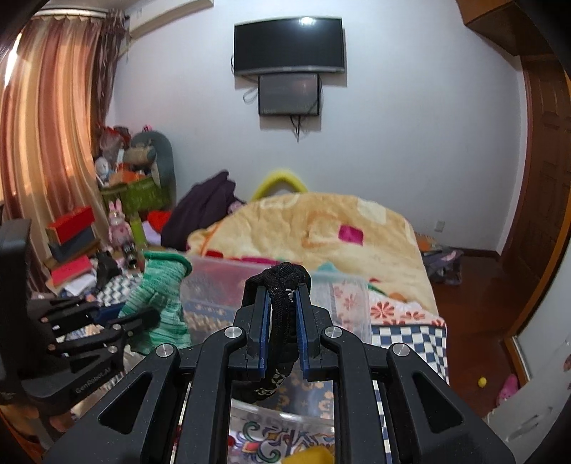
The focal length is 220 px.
Question: Say the depth of the orange blanket at (321, 225). [m] Roughly is fine. Return JSON.
Answer: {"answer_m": 0.7}

Question: camera to point (281, 238) distance pls
[m] Roughly is fine. Return JSON.
Answer: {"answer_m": 0.7}

Question: I'd like the distance from the camera to point (161, 137). [m] Roughly is fine. Return JSON.
Answer: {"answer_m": 1.4}

Question: please estimate depth for point (198, 55)
[m] Roughly is fine. Return JSON.
Answer: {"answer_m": 1.2}

Question: distance camera point (417, 151)
[m] Roughly is fine. Return JSON.
Answer: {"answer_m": 1.2}

Question: Give the depth of point (353, 133) relative to the camera. [m] Roughly is fine. Return JSON.
Answer: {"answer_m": 1.3}

Question: Does point (92, 196) appear deeper in the image than point (398, 247)? Return JSON.
Answer: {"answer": true}

